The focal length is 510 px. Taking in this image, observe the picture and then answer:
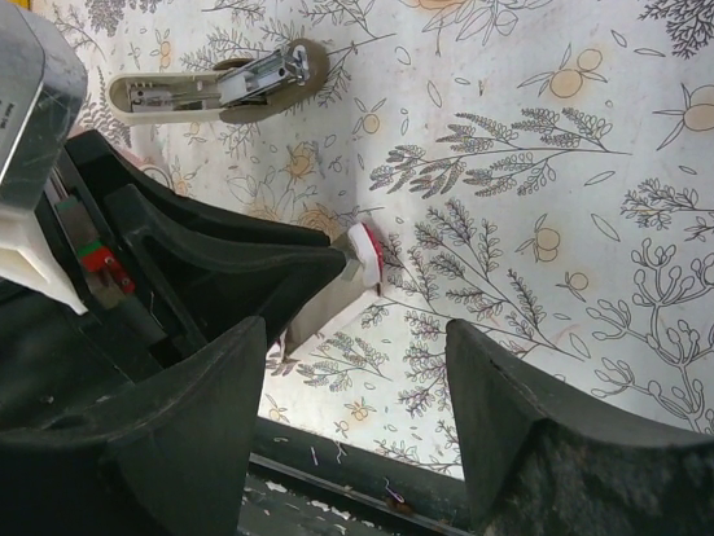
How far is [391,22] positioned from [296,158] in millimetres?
84

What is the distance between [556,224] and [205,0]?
24.2 centimetres

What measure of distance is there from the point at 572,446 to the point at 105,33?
16.15 inches

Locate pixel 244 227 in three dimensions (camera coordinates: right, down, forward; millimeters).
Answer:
(-48, -17, 216)

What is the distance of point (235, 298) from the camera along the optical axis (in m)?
0.205

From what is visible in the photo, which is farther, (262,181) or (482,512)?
(262,181)

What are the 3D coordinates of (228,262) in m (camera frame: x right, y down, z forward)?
(-0.047, -0.002, 0.185)

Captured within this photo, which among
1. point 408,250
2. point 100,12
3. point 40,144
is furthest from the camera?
point 100,12

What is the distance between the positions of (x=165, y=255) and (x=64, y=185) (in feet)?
0.124

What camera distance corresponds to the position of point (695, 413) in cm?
18.1

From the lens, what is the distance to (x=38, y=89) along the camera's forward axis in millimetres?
111

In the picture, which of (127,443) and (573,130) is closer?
(127,443)

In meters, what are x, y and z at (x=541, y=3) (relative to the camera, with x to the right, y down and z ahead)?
(0.071, -0.103, 0.194)

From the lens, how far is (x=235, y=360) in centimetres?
11.5

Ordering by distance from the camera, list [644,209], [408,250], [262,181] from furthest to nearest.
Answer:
1. [262,181]
2. [408,250]
3. [644,209]

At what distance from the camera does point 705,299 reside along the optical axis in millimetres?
175

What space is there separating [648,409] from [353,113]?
0.594ft

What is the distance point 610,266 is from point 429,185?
83 millimetres

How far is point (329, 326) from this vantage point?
27.3cm

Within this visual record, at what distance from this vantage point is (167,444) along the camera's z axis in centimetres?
7.6

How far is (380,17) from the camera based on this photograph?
0.234 m

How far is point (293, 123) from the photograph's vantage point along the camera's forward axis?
0.891 feet

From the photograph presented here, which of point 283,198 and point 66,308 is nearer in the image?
point 66,308
